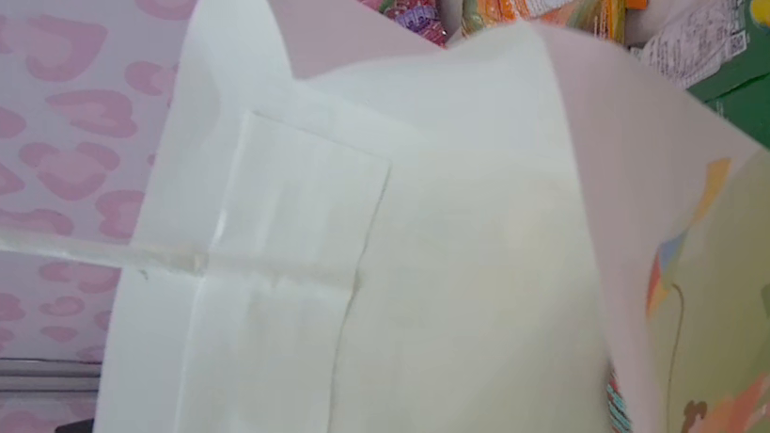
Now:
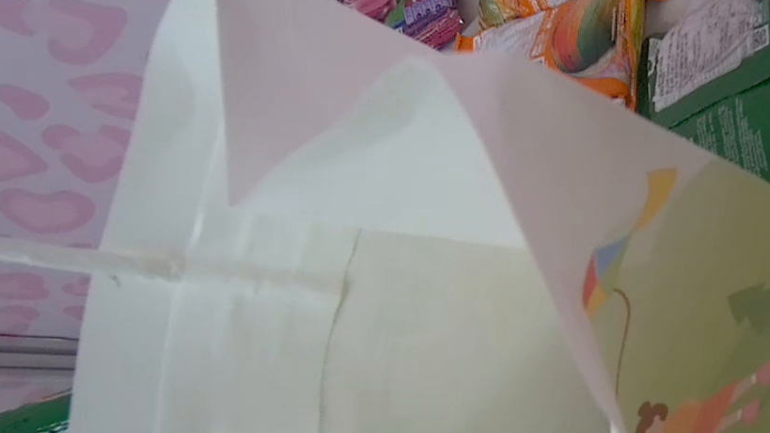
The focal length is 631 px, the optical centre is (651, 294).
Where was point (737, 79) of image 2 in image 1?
[717, 83]
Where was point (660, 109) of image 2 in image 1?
hidden
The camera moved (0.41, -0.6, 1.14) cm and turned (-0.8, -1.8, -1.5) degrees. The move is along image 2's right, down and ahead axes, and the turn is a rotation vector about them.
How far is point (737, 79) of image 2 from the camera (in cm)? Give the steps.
Same point in image 1: (717, 83)
Lens distortion: small, but non-square pixels can throw off triangulation
Depth ≈ 31.0 cm
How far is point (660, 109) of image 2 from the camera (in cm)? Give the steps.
Same point in image 1: hidden, so can't triangulate
Depth ≈ 34.6 cm
